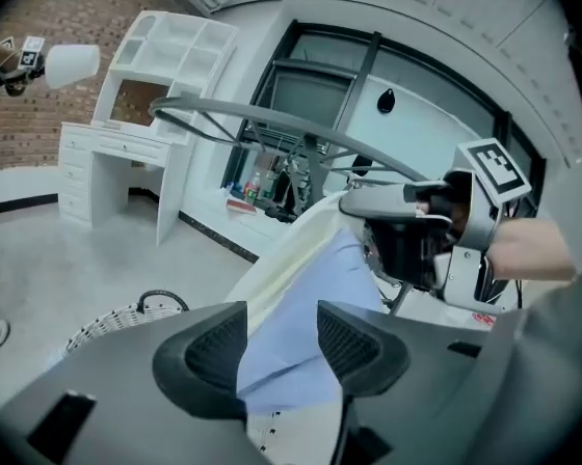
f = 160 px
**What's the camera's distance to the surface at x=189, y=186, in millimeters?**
1309 mm

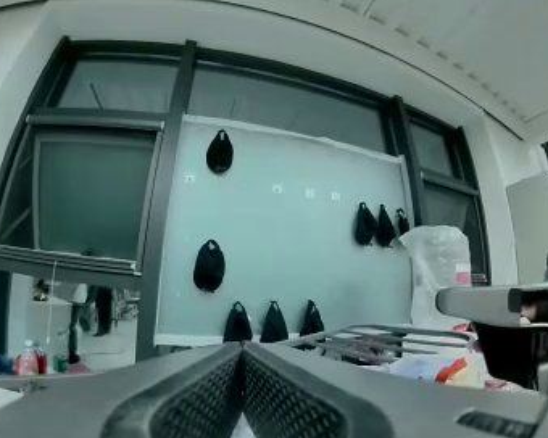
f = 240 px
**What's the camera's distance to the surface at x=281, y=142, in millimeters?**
1468 mm

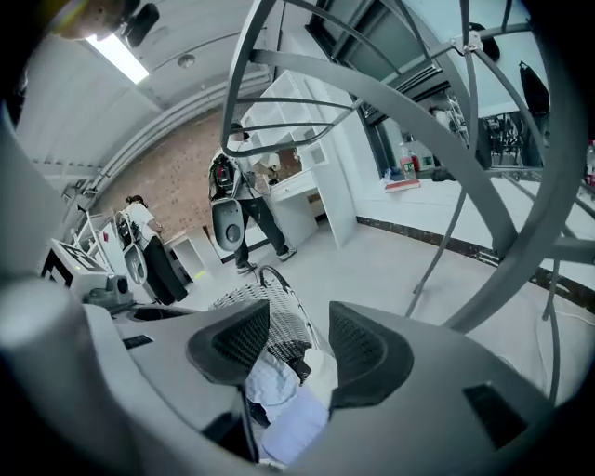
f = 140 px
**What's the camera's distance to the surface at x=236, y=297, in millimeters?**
405 mm

